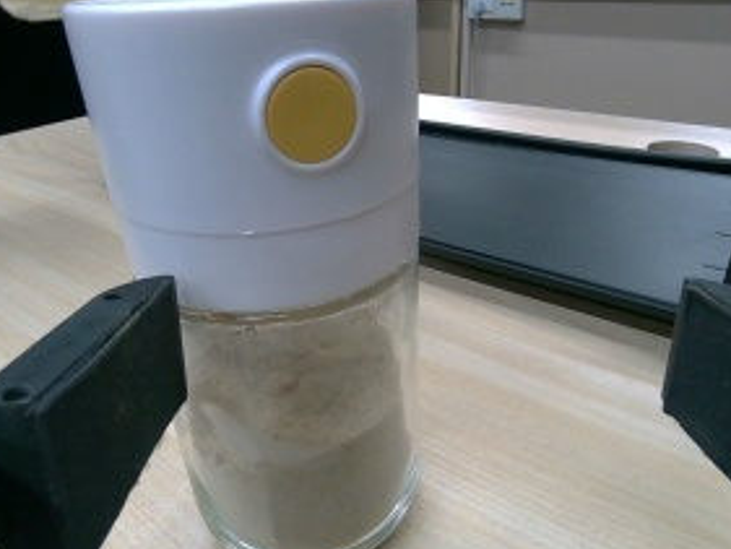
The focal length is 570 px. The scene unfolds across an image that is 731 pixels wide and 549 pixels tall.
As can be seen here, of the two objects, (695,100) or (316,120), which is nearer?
(316,120)

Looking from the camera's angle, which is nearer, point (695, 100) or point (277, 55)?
point (277, 55)

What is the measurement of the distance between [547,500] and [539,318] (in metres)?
0.088

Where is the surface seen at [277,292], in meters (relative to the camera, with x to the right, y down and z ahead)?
(-0.015, 0.003, 0.099)

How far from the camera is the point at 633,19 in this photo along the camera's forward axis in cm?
130.6

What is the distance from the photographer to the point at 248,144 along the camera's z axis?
8.6 cm

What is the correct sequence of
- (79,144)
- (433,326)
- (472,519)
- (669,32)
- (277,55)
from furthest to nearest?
(669,32)
(79,144)
(433,326)
(472,519)
(277,55)

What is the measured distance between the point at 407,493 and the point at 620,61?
4.849 ft

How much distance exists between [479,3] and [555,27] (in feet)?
0.778

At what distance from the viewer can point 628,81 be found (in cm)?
136.8

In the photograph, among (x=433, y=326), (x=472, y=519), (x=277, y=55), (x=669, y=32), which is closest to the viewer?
(x=277, y=55)

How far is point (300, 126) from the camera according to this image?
3.39 inches

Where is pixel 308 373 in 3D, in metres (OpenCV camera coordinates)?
(-0.011, 0.019, 0.109)

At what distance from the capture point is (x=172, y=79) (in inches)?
3.22

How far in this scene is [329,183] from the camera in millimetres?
93

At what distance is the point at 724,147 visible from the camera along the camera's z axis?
40.6cm

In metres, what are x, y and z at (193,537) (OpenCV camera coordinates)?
(-0.045, 0.069, 0.150)

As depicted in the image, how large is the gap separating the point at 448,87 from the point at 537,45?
0.312 meters

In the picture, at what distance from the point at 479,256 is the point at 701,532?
0.141 m

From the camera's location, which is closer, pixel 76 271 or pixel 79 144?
pixel 76 271

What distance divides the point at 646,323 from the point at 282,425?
0.168m

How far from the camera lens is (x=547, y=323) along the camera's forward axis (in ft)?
0.738

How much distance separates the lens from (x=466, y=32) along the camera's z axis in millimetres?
1600
